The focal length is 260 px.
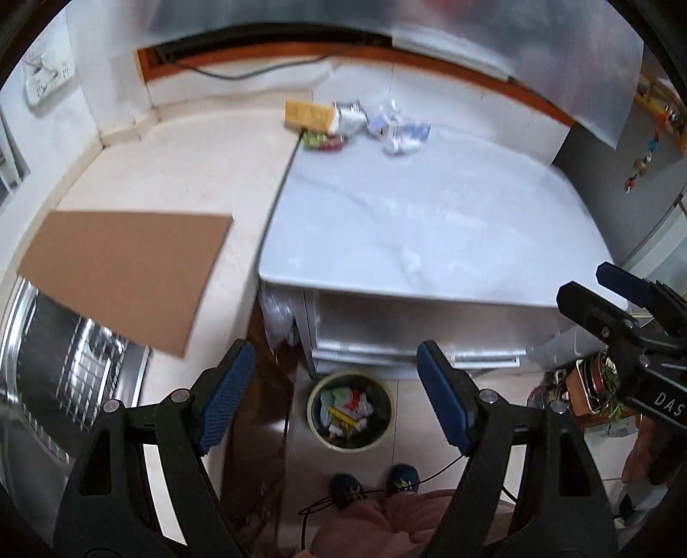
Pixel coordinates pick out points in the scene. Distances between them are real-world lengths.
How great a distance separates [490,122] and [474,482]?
2.106 ft

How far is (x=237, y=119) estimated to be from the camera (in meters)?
0.481

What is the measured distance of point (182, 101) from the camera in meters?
0.455

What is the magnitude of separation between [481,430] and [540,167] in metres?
0.743

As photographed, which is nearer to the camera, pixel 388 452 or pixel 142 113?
pixel 142 113

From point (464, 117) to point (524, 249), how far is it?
1.035ft

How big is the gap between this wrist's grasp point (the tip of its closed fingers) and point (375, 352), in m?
0.476

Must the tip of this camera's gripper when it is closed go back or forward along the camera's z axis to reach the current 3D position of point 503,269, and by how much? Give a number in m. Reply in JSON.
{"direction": "forward", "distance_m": 0.210}

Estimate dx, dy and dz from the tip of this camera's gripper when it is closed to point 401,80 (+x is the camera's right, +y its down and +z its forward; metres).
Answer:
(0.124, -0.421, 0.284)

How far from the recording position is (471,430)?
65mm

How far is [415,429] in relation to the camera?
87.3 cm

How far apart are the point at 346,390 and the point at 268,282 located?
0.673m

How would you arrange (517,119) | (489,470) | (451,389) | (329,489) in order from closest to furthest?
(489,470), (451,389), (517,119), (329,489)

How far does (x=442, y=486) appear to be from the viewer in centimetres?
74.0

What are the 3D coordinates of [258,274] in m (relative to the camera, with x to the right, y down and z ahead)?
(-0.098, 0.000, 0.311)

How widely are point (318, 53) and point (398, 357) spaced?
2.200 ft

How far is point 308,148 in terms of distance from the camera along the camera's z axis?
0.434 metres

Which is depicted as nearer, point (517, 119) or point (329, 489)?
point (517, 119)

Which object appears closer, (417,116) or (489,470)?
(489,470)

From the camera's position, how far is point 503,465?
0.047 m

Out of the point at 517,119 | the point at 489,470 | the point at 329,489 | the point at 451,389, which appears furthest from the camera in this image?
the point at 329,489

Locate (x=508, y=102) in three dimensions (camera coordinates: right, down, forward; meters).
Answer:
(0.365, -0.371, 0.396)

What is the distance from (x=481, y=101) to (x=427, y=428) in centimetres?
107.1

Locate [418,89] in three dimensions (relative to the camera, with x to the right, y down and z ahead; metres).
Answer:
(0.161, -0.374, 0.427)

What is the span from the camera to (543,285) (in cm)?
33.6

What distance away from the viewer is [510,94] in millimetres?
377

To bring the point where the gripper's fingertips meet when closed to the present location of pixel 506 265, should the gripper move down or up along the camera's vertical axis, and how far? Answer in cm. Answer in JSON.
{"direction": "up", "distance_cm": 4.9}
